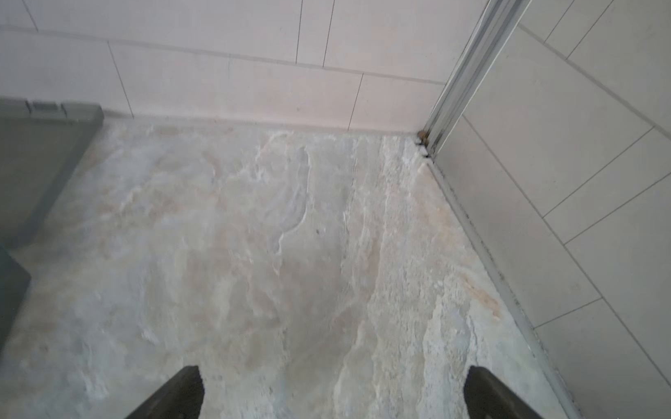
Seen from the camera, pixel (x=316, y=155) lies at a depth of 38.4 centimeters.
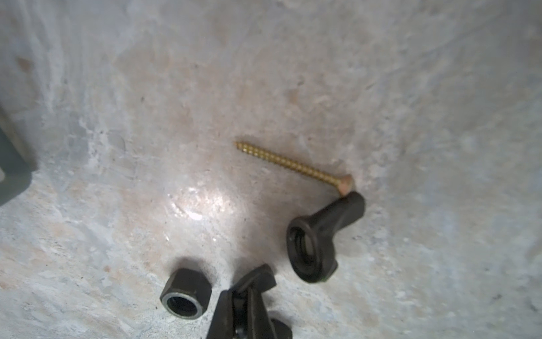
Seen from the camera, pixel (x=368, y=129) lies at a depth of 7.1 centimeters.
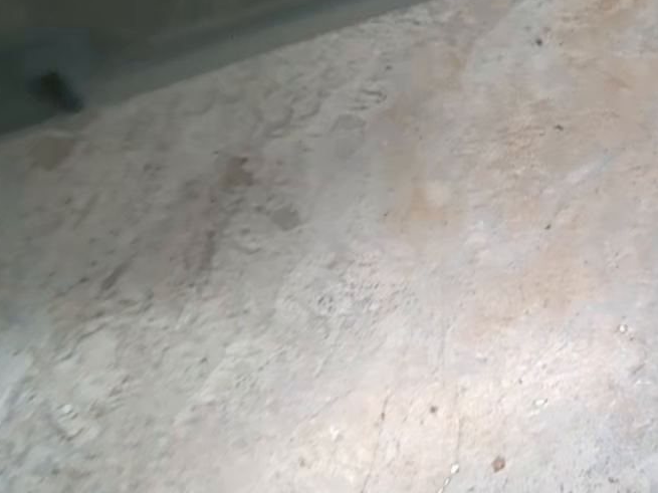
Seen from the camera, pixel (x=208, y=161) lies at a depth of 14.8 centimeters.
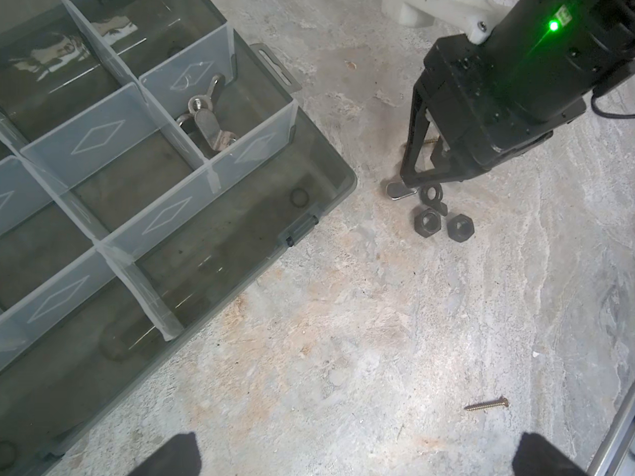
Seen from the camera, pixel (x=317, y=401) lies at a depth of 25.5 centimeters.
